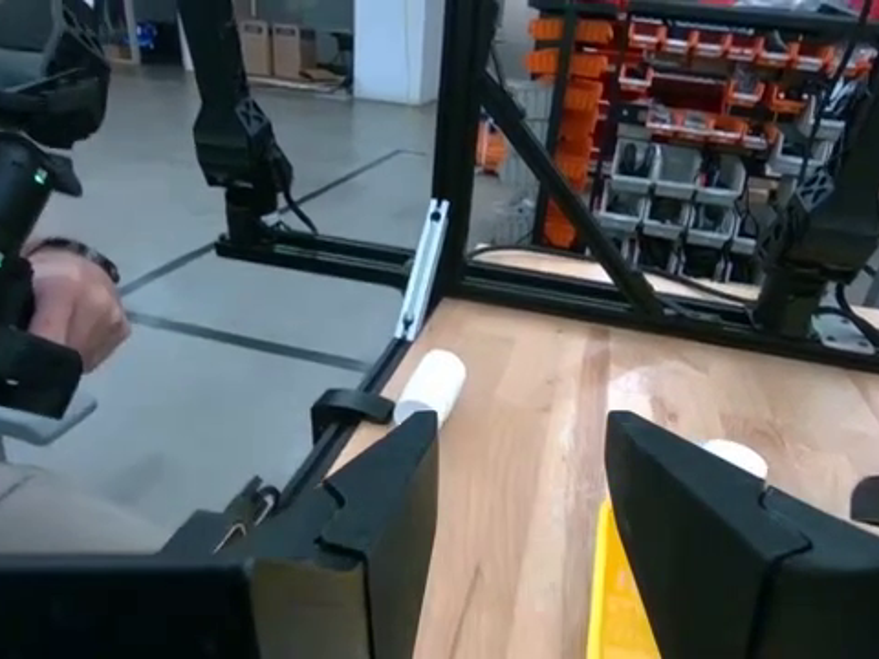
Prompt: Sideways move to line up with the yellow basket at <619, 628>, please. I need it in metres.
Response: Roughly 0.073 metres to the right for the yellow basket at <619, 628>.

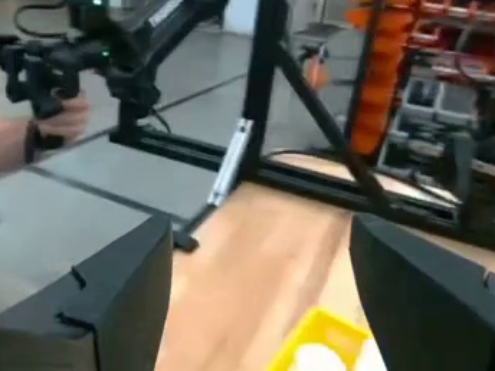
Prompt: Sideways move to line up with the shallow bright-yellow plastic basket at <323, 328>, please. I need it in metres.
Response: Roughly 0.086 metres to the right for the shallow bright-yellow plastic basket at <323, 328>.

